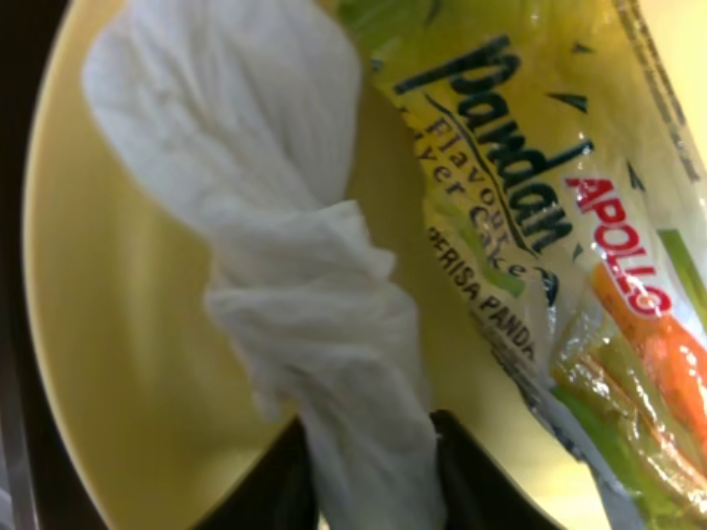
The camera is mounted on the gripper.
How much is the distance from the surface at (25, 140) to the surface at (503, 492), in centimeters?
10.2 cm or so.
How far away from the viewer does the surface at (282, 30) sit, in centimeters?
It's about 8.1 cm away.
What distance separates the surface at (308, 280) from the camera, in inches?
Approximately 3.3 in.
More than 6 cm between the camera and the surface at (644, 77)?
yes
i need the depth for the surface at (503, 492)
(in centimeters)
Approximately 6.1 cm.
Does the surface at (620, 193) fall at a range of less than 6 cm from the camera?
no
